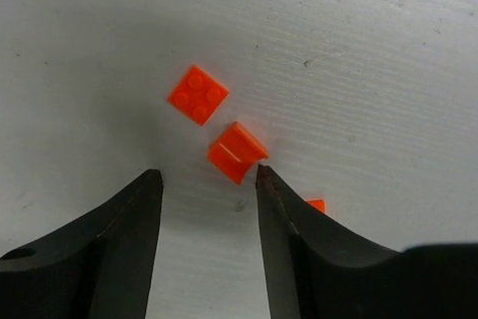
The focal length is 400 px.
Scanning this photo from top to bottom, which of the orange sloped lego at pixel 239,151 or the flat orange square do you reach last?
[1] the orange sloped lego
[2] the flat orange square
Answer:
[1] the orange sloped lego
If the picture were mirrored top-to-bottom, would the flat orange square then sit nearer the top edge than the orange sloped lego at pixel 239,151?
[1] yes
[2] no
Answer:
[2] no
